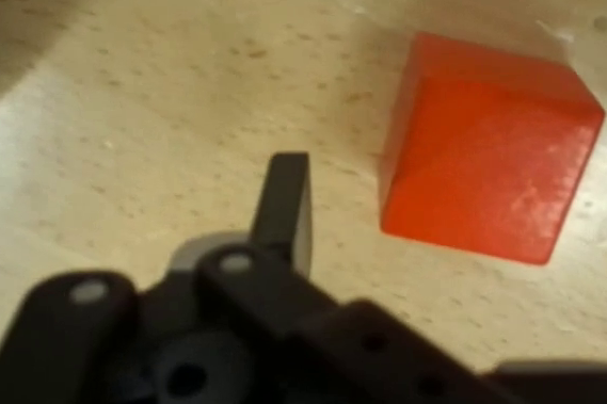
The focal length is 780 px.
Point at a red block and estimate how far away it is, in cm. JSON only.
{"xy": [491, 163], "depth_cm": 15.2}
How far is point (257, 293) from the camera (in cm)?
10.7
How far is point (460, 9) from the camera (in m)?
0.17
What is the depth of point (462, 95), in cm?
14.6
